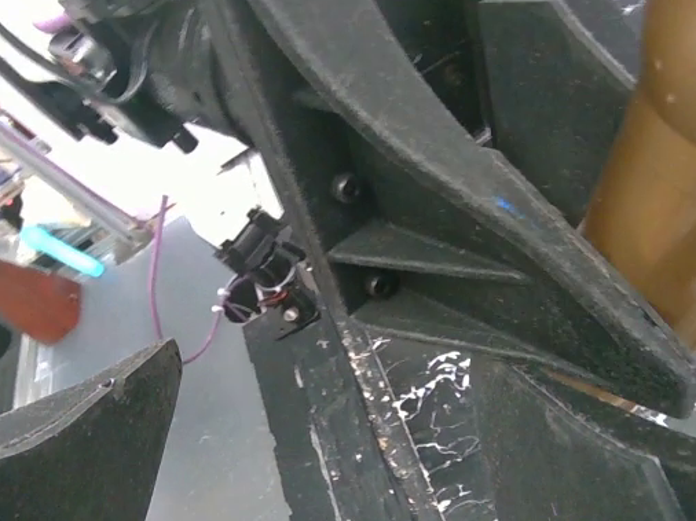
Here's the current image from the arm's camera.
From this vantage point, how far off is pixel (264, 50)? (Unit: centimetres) 10.3
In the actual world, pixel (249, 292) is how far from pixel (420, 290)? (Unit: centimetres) 64.1
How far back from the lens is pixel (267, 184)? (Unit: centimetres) 88.8
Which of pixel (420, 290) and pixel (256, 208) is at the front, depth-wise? pixel (420, 290)
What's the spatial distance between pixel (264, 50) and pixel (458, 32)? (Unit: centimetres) 5.8
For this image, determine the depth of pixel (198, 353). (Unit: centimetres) 75.2
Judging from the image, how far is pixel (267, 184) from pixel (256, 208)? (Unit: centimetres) 25.0
